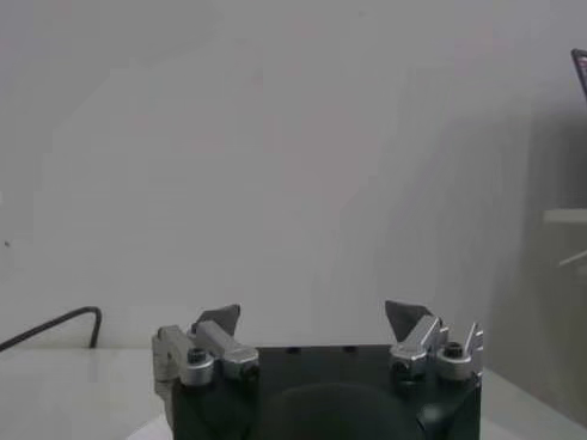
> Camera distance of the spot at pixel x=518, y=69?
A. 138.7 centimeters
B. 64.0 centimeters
B
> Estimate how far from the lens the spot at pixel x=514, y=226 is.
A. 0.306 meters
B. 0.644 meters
B
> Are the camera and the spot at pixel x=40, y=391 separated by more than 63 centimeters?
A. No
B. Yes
A
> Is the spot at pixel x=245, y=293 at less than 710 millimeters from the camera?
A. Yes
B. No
A
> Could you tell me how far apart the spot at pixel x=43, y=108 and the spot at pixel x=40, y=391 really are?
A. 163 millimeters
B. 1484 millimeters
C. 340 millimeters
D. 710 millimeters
C
